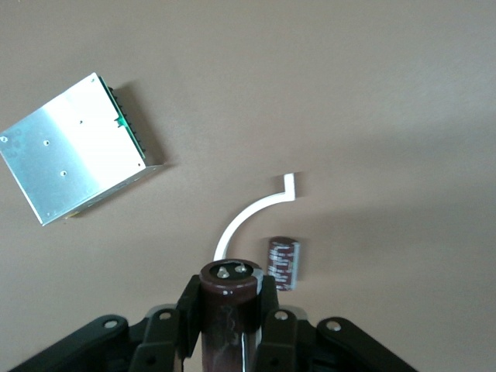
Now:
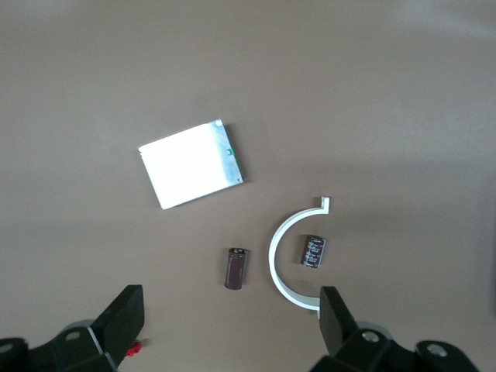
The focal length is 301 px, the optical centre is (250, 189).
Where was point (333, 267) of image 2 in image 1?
[321, 284]
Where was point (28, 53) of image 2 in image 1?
out of view
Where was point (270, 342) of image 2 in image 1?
out of view
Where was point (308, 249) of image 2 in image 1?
[272, 262]
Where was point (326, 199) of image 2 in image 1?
[289, 177]
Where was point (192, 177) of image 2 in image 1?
[74, 170]
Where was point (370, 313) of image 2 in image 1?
[391, 351]
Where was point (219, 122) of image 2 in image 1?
[95, 76]
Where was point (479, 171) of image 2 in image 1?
out of view
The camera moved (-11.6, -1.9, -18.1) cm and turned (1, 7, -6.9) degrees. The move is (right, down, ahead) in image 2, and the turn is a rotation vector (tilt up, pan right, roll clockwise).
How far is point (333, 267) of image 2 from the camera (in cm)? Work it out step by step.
Same point in image 1: (321, 284)
Lens distortion: small
Without the rotation = (321, 284) rotated by (-1, -7, 6.9) degrees = (271, 294)
Disparity in x = 271 − 333 = -62 px
Pixels from centre = 271 − 250 = 21 px
Depth = (focal length × move right − pixels from centre × move ahead) ÷ disparity = (301 × (-11.6) − 21 × (-18.1)) ÷ (-62) = (-3491.6 − (-380.1)) ÷ (-62) = -3111.5 ÷ (-62) = 50.2 cm
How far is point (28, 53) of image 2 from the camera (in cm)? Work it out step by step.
Same point in image 1: out of view, so can't triangulate
Depth by eye ≈ 46.8 cm
